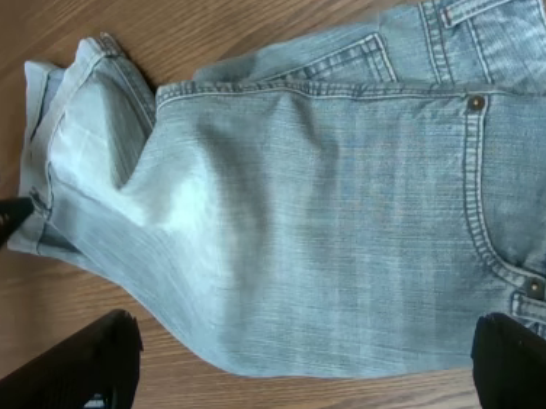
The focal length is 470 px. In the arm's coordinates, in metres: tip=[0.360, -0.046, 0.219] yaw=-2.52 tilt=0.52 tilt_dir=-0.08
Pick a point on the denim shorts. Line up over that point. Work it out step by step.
Denim shorts: pixel (369, 189)
Where the gripper would land: (447, 191)
Offset right in the image ≈ -0.048 m
Offset up in the image ≈ -0.002 m
Image right, in the arm's axes = (cos(yaw), sin(yaw)) = (cos(-2.52), sin(-2.52)) = (-0.813, -0.582)
Image up, in the arm's axes = (-sin(yaw), cos(yaw)) = (0.582, -0.813)
Move = offset right * image right + offset up * image up = -0.048 * (-0.813, -0.582) + (-0.002) * (0.582, -0.813) = (0.038, 0.030) m
Goal = tip + move = (0.360, -0.046) + (0.038, 0.030) = (0.398, -0.016) m
Length of the move = sqrt(0.038^2 + 0.030^2) = 0.048 m
Lined up already (within 0.02 m)? 0.048 >= 0.02, so no
